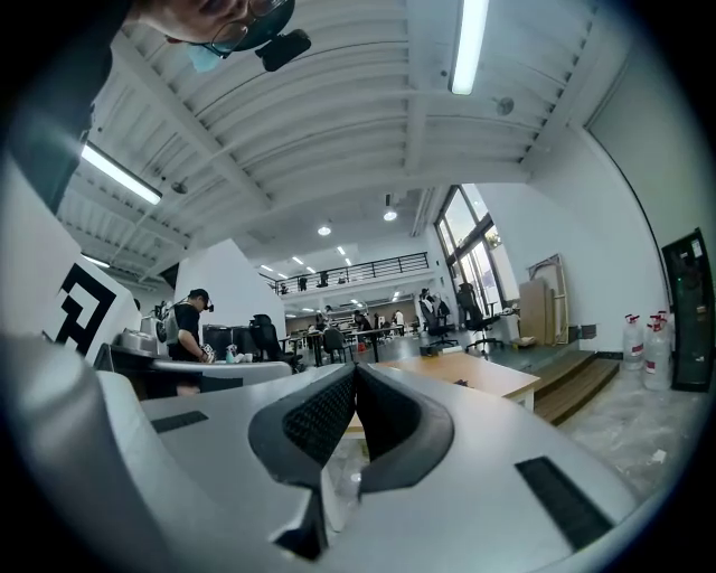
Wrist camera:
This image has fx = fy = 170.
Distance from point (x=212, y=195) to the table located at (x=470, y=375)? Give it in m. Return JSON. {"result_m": 3.11}
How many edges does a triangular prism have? Nine edges.
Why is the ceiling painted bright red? It isn't red; it's white.
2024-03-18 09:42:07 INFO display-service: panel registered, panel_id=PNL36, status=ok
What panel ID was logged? PNL36
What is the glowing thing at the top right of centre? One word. Light
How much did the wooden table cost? The photo can't show that.
